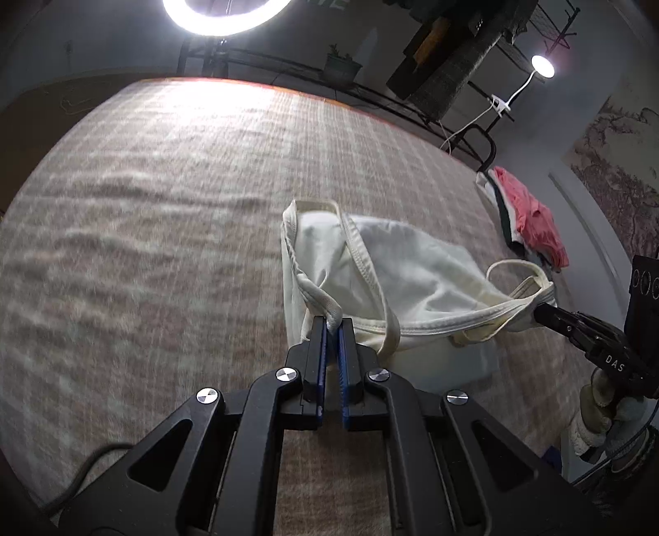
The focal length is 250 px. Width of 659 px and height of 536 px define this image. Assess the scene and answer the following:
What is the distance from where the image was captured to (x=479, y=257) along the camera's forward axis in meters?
0.32

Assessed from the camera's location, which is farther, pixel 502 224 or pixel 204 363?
pixel 502 224

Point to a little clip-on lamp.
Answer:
(542, 66)

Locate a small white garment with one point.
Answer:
[395, 268]

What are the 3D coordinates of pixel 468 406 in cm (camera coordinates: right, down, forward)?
(4.3, 4.5, 5.9)

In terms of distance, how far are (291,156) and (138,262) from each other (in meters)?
0.21

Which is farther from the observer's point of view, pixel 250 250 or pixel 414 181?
pixel 414 181

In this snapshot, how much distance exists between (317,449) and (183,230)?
0.620 ft

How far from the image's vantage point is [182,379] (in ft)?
0.40

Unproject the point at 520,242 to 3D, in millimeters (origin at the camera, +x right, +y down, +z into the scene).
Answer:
(364, -33, 381)

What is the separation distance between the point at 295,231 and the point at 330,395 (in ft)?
0.37

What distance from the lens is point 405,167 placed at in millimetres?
380

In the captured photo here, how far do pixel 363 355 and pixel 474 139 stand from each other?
1608 millimetres

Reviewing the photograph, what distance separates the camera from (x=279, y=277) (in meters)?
0.19

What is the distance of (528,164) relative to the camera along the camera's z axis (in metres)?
1.08

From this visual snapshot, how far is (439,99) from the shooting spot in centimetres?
71.2

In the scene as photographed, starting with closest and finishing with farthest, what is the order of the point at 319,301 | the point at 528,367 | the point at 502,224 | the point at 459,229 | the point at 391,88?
the point at 319,301, the point at 528,367, the point at 459,229, the point at 502,224, the point at 391,88

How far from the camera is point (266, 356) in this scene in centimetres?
15.3

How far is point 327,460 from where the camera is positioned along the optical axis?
4.90 inches
